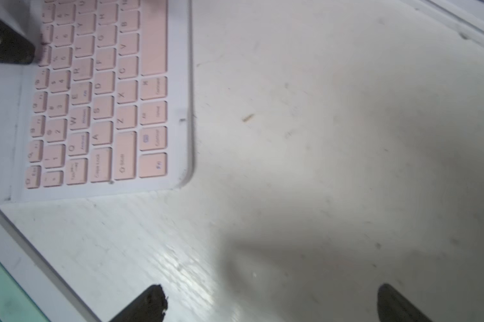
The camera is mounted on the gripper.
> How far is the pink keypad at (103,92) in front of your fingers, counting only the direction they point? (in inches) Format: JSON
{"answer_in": 4}
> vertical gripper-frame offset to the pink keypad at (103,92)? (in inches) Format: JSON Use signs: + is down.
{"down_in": -3}
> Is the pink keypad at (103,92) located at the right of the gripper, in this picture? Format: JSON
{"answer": false}
